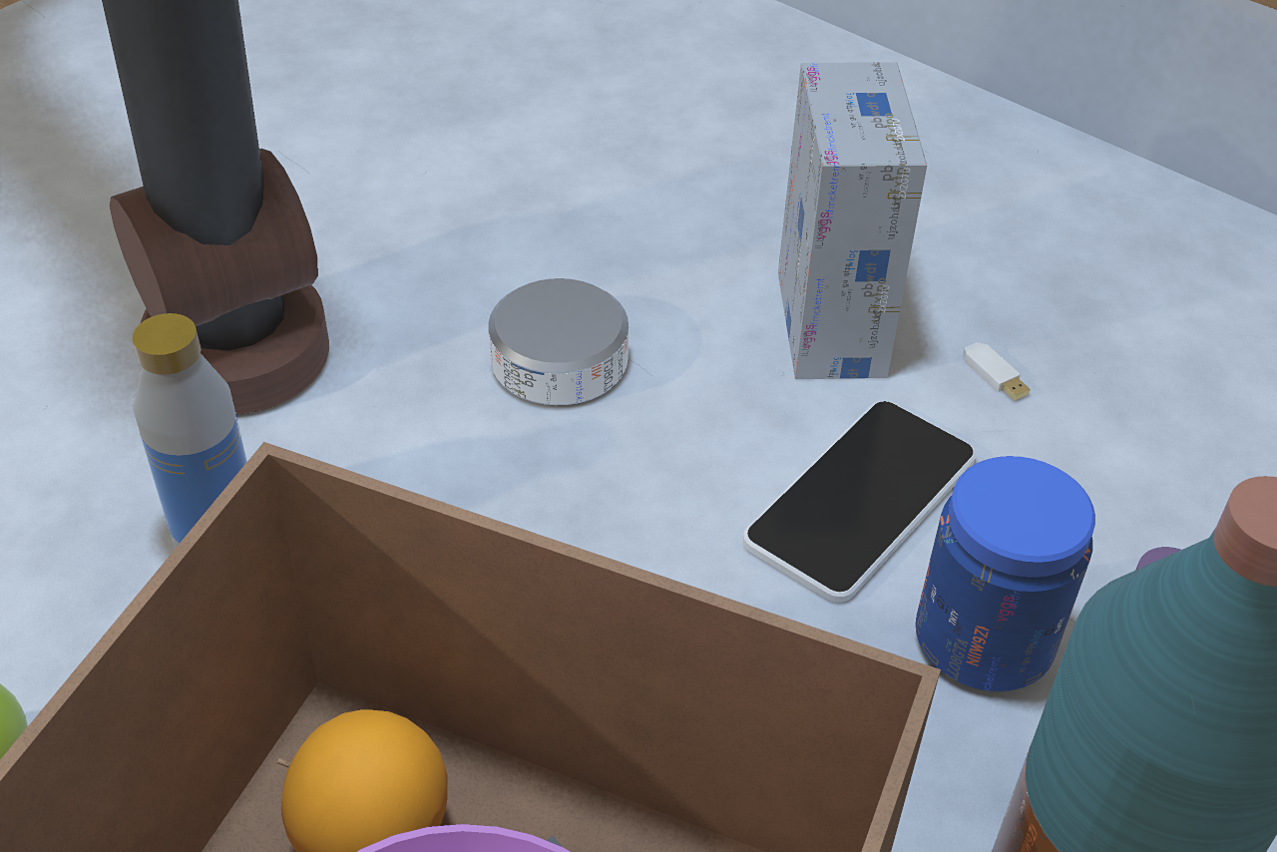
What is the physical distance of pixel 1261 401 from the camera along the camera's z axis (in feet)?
3.07

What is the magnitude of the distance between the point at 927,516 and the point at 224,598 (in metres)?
0.40

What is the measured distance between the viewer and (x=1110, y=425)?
3.015 feet

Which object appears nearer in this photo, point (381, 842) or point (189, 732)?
point (381, 842)

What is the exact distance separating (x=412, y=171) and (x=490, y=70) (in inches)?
5.50

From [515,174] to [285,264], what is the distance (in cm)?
26.1

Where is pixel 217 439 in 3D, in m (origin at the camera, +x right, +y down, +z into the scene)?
(-0.212, 0.007, 0.770)

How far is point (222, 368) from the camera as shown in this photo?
0.89 meters

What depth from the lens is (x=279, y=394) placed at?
90.7cm

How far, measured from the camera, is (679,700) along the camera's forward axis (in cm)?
65.6

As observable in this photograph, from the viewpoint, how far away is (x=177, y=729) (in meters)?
0.65

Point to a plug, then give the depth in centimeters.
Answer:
[995,370], 93.9 centimeters

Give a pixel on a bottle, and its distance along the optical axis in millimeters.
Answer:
[184, 421], 753 millimeters

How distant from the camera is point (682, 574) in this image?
83.1 centimetres

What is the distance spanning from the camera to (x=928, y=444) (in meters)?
0.89

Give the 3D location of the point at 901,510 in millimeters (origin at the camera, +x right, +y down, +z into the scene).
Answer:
(147, 47, 856)

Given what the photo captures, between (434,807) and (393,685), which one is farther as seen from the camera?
(393,685)

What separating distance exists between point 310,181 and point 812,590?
0.48 metres

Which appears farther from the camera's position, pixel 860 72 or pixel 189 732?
pixel 860 72
